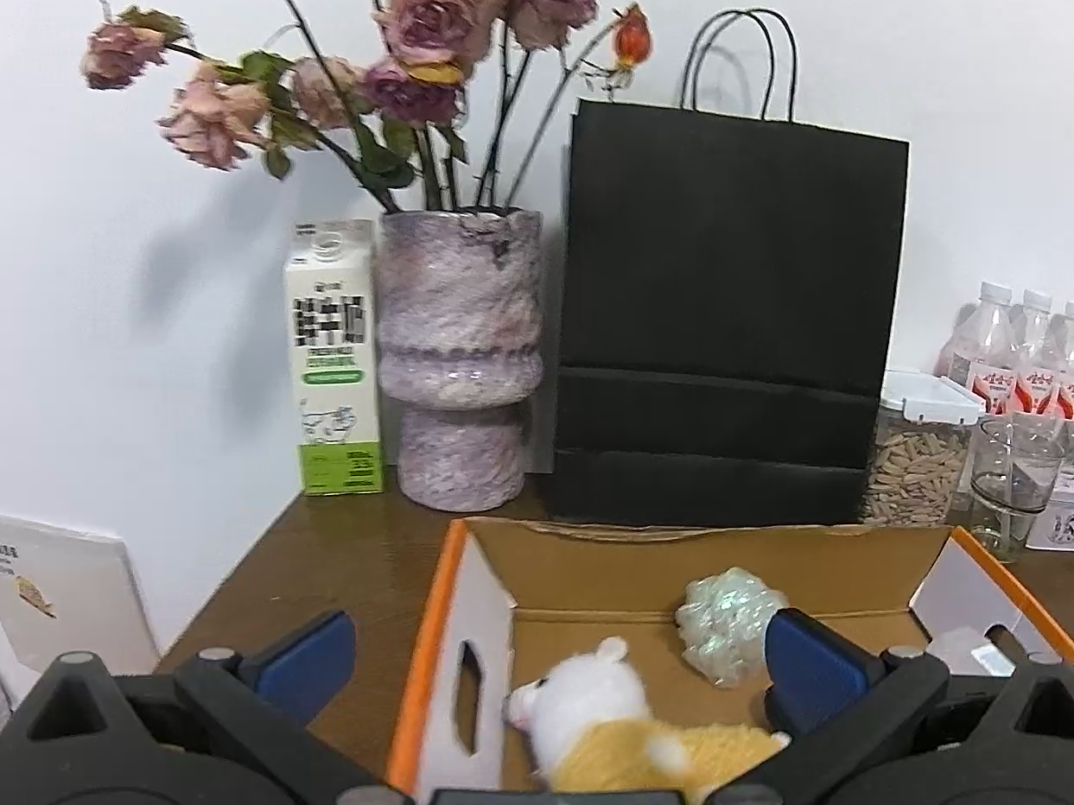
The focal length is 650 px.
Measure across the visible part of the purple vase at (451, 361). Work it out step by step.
Real span ≈ 12.9 cm
Edges: (379, 362), (540, 361)
Span in pixels = sqrt((540 - 379)^2 + (362 - 361)^2) = 161 px
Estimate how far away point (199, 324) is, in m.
0.605
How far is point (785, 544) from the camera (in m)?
0.383
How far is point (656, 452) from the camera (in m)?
0.503
